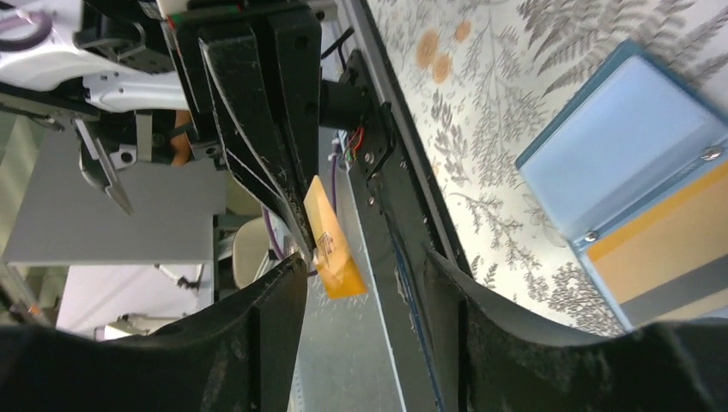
**What's the depth of the point at (619,39) in this frame?**
about 0.223 m

**In this image, is the point at (53,190) over 1.1 m away from the camera? True or false?**
true

**Measure the point at (90,209) to the point at (156,111), straight line.**
about 1.678 m

**Checking: how far is the point at (524,154) from my camera right now?**
about 0.271 m

